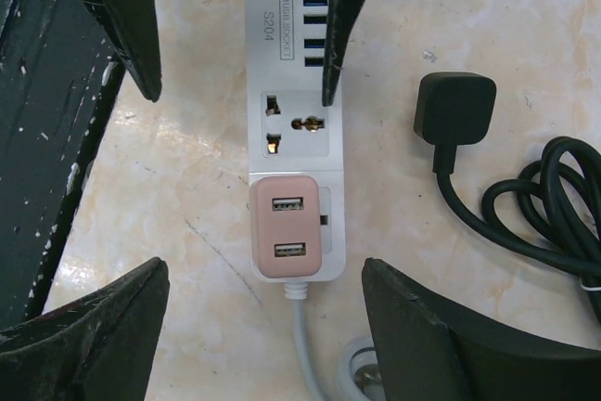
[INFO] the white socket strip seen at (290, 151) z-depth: 20.4 cm
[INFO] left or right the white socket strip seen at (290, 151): Right
